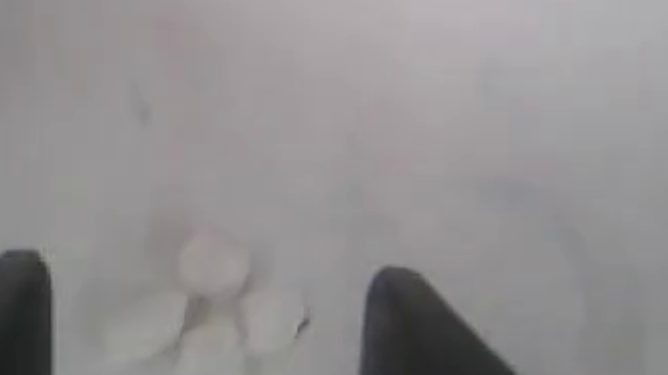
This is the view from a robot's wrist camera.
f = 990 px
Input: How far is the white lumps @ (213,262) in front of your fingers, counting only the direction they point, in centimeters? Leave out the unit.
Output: 22.2
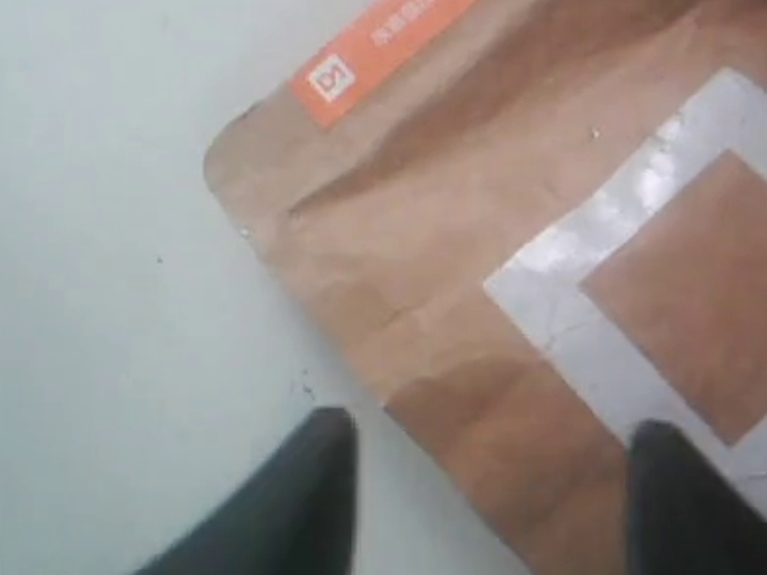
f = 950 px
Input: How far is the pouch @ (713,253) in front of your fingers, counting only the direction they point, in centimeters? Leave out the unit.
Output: 6.0
